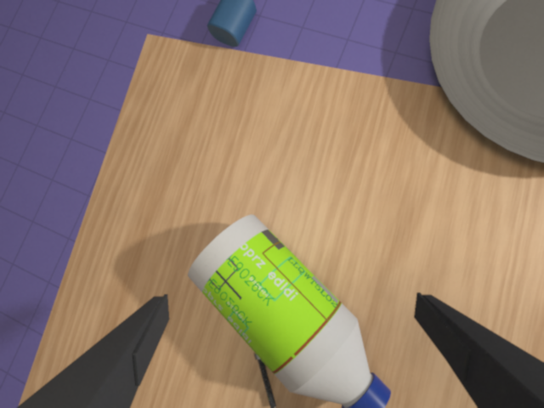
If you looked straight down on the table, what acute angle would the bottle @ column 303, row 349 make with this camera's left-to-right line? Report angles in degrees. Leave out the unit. 45
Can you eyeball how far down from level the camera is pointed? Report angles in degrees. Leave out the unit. 77
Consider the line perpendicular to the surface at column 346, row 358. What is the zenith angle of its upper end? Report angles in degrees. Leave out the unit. 42
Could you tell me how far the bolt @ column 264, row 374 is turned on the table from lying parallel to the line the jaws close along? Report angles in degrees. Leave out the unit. 73
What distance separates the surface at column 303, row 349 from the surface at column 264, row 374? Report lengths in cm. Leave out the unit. 7.3
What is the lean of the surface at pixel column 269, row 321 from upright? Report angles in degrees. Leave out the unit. 81
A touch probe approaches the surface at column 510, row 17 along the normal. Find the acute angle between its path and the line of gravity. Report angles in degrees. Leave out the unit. 0
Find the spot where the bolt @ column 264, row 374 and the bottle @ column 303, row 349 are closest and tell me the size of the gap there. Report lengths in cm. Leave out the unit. 1.3
